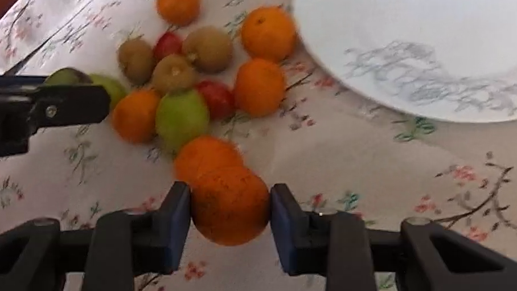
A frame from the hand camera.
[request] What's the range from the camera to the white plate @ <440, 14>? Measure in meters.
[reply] 0.232
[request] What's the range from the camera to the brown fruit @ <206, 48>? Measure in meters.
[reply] 0.252
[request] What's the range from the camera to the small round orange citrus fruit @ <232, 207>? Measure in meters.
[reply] 0.127
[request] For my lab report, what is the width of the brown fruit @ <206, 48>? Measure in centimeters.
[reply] 3.1
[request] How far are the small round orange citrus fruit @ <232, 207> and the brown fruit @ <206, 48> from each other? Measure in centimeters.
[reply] 14.0
